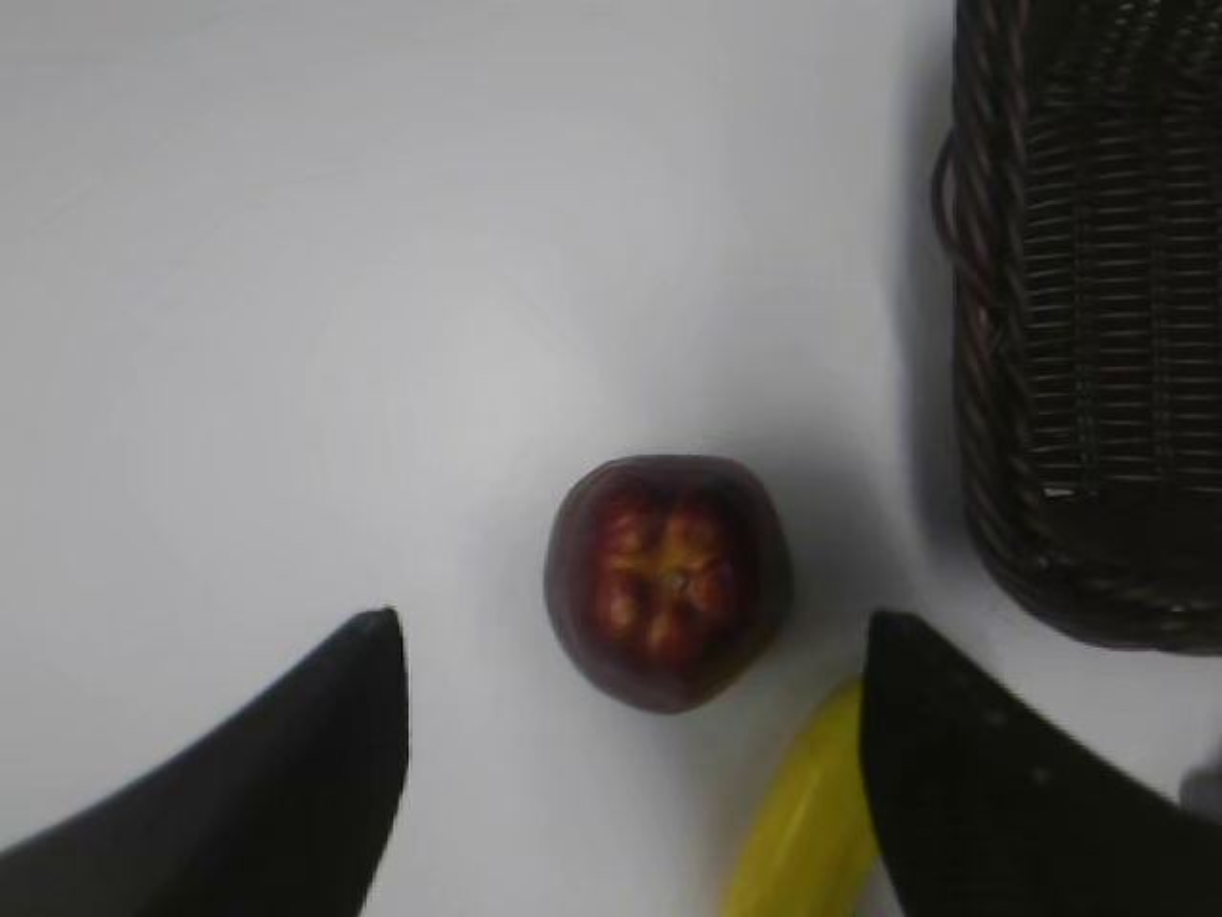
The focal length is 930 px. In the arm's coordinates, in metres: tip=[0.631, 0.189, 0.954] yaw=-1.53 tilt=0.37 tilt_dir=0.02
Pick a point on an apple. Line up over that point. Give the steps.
Apple: at (669, 581)
Where the gripper would land: (622, 572)
Gap right in the image: about 0.012 m
Gap up in the image: about -0.002 m
Image right, in the arm's axes = (cos(yaw), sin(yaw)) = (cos(-1.53), sin(-1.53)) = (0.041, -0.999)
Image up, in the arm's axes = (-sin(yaw), cos(yaw)) = (0.999, 0.041)
Move = gap right * image right + gap up * image up = 0.012 * (0.041, -0.999) + (-0.002) * (0.999, 0.041) = (-0.002, -0.012) m
New position = tip + move = (0.631, 0.189) + (-0.002, -0.012) = (0.629, 0.177) m
Length of the move = sqrt((-0.002)^2 + (-0.012)^2) = 0.012 m
Lined up already (within 0.02 m)? 0.012 < 0.02, so yes
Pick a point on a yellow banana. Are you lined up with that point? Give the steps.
Yellow banana: at (808, 851)
Where the gripper would land: (622, 572)
Gap right in the image: about 0.052 m
Gap up in the image: about -0.078 m
Image right, in the arm's axes = (cos(yaw), sin(yaw)) = (cos(-1.53), sin(-1.53)) = (0.041, -0.999)
Image up, in the arm's axes = (-sin(yaw), cos(yaw)) = (0.999, 0.041)
Move = gap right * image right + gap up * image up = 0.052 * (0.041, -0.999) + (-0.078) * (0.999, 0.041) = (-0.076, -0.055) m
New position = tip + move = (0.631, 0.189) + (-0.076, -0.055) = (0.555, 0.134) m
Length of the move = sqrt((-0.076)^2 + (-0.055)^2) = 0.094 m
Lined up (within 0.02 m)? 0.094 >= 0.02, so no
